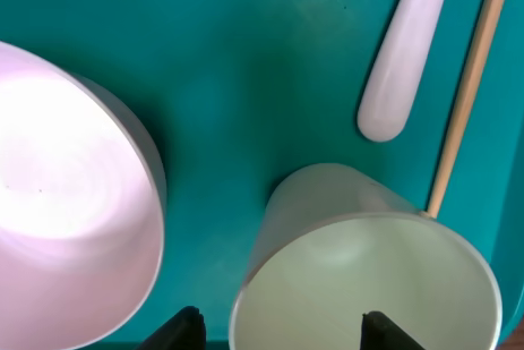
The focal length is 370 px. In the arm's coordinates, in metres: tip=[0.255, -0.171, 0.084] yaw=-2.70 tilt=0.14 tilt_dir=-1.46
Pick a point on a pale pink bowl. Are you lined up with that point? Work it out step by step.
Pale pink bowl: pixel (42, 176)
Where the gripper would land: (274, 206)
Offset right in the picture ≈ -0.107 m
Offset up in the picture ≈ 0.016 m
Picture right, in the arm's axes = (cos(yaw), sin(yaw)) = (cos(-2.70), sin(-2.70)) = (-0.904, -0.427)
Picture up, in the arm's axes = (-sin(yaw), cos(yaw)) = (0.427, -0.904)
Move = offset right × picture right + offset up × picture up = -0.107 × (-0.904, -0.427) + 0.016 × (0.427, -0.904) = (0.104, 0.031) m
Goal = tip + move = (0.255, -0.171) + (0.104, 0.031) = (0.359, -0.140) m
Length of the move = √(0.104² + 0.031²) = 0.109 m
Lined up (within 0.02 m)? 0.109 ≥ 0.02, so no
